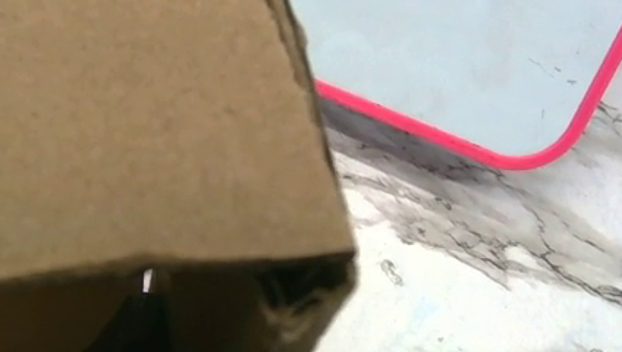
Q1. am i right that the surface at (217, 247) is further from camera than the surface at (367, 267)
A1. no

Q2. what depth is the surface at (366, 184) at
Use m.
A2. about 0.291 m

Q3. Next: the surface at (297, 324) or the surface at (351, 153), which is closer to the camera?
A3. the surface at (297, 324)

